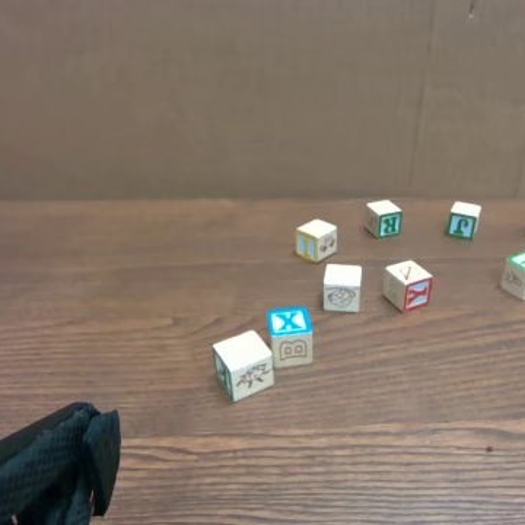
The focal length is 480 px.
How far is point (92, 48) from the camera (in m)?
0.528
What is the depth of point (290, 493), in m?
0.261
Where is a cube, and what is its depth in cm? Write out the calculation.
Location: (241, 352)
Edges: (232, 337), (256, 392)
Span in the image = √((256 - 232)² + (392 - 337)²) = 60 px
Actual span ≈ 4.0 cm
Distance = focal length × actual span / span in the image = 480 × 4.0 / 60 = 32.0 cm
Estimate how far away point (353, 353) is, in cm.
36.3
